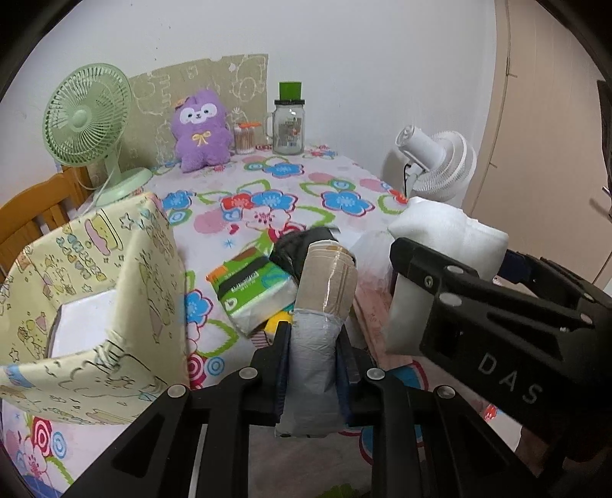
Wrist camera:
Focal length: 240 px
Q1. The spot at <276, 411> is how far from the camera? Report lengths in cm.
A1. 6.7 centimeters

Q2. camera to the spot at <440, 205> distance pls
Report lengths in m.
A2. 0.114 meters

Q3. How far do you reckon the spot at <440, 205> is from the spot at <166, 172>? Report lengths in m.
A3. 0.587 meters

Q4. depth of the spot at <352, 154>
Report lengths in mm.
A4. 743 millimeters

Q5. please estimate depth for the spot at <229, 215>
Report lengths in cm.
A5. 31.4 centimeters

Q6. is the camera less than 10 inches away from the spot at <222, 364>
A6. yes

